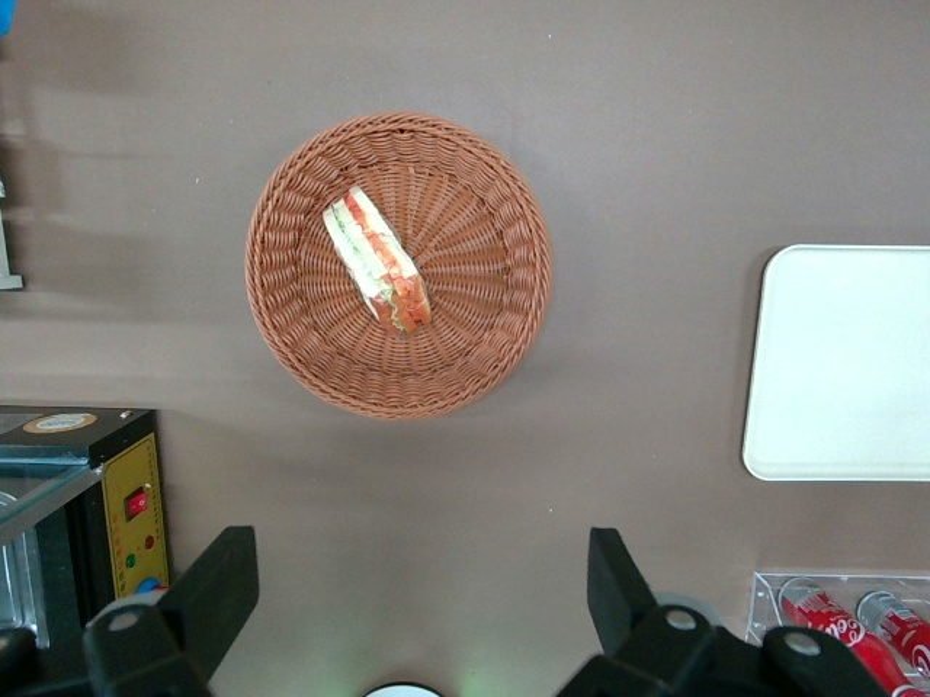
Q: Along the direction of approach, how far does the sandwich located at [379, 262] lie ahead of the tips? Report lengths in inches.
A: 13.6in
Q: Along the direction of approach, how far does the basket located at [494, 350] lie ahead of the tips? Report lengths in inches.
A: 16.6in
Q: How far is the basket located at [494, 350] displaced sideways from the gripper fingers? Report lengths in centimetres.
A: right by 4.1cm
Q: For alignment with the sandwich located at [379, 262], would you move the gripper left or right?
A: left
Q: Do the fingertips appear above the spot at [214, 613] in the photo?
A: yes
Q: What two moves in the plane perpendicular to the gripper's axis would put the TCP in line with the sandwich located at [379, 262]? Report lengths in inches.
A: left by 2.5in / up by 3.1in
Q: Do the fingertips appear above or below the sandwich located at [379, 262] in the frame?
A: below
